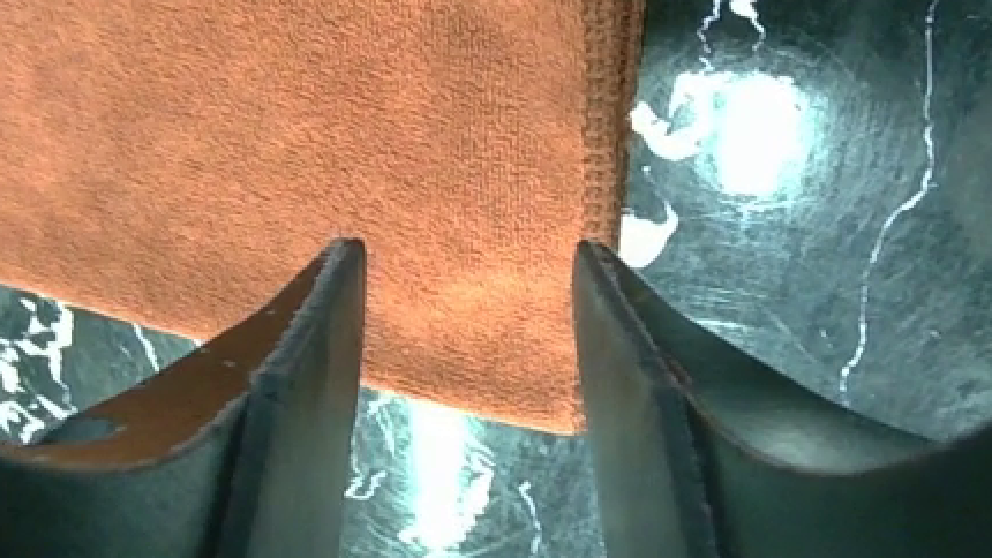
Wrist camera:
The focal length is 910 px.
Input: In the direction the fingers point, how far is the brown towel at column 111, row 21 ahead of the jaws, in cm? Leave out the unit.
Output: 7.1
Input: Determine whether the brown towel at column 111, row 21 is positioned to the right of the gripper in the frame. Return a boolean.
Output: false
